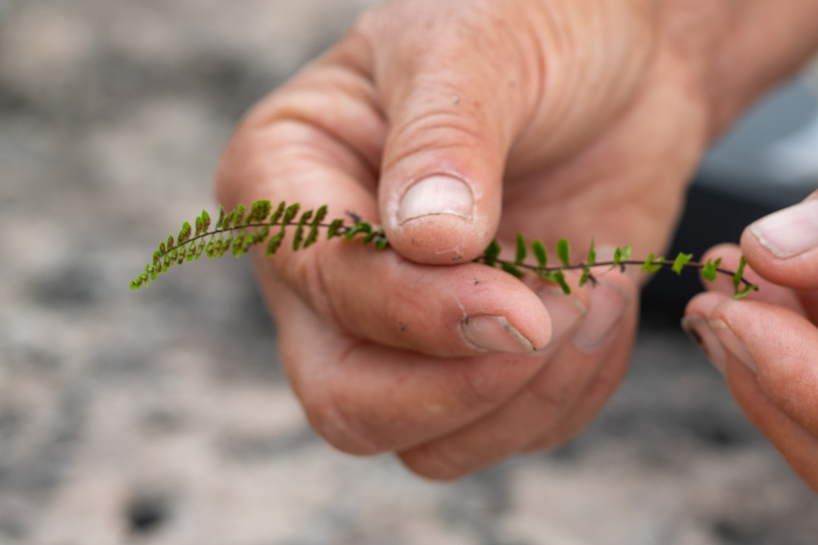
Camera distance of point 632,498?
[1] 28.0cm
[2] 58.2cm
2
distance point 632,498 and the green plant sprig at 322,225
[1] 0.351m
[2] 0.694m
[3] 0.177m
3
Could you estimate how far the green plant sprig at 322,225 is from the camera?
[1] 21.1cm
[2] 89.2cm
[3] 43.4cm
3
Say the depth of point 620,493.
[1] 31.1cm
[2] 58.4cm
2
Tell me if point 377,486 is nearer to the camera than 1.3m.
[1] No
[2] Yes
2
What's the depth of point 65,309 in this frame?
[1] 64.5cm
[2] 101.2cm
1
